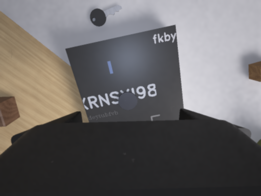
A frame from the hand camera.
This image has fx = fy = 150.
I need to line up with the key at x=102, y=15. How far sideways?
1.2 inches left.
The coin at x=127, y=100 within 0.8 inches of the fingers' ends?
No.
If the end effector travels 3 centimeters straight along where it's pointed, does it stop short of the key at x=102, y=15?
Yes.
